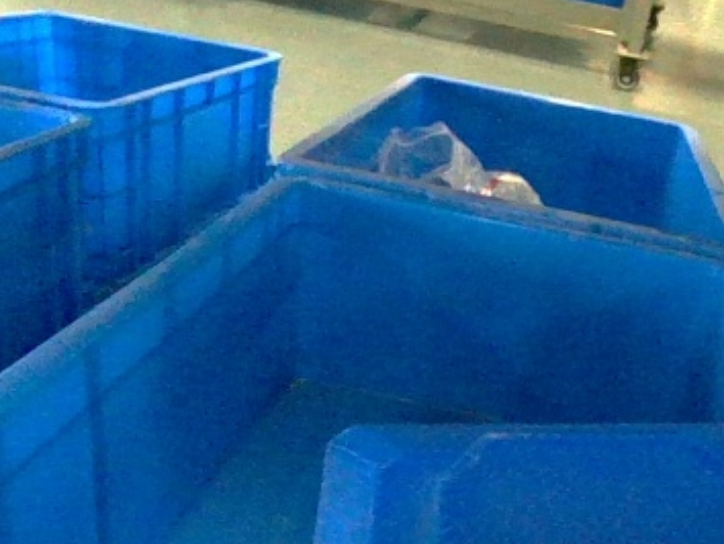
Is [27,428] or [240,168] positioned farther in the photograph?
[240,168]

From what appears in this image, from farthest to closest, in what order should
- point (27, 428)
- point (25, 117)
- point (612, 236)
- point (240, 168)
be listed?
point (240, 168) > point (25, 117) > point (612, 236) > point (27, 428)

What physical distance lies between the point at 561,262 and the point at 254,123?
1.831 feet

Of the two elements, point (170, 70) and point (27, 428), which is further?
point (170, 70)

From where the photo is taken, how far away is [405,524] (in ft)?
0.223

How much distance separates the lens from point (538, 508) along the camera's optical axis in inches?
2.66

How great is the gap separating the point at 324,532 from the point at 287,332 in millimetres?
534

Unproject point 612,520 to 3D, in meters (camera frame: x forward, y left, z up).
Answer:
(0.066, -0.021, -0.021)

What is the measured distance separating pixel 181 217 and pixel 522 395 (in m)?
0.440

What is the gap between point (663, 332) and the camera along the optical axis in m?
0.548

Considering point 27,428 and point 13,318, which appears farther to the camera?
point 13,318

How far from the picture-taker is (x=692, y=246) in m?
0.551

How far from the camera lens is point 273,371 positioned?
1.945ft

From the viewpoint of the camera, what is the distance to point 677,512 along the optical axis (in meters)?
0.066

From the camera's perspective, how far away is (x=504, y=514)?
6.7cm

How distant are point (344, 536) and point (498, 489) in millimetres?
14

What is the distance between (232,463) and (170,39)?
2.295 ft

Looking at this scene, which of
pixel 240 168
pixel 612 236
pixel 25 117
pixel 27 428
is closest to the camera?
pixel 27 428

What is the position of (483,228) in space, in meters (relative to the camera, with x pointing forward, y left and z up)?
(0.570, -0.084, 0.030)

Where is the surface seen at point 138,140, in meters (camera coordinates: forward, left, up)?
(0.772, 0.192, 0.112)

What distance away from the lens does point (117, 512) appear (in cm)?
39.4

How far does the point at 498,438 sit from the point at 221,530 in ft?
1.434

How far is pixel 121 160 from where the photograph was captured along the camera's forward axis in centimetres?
75.2
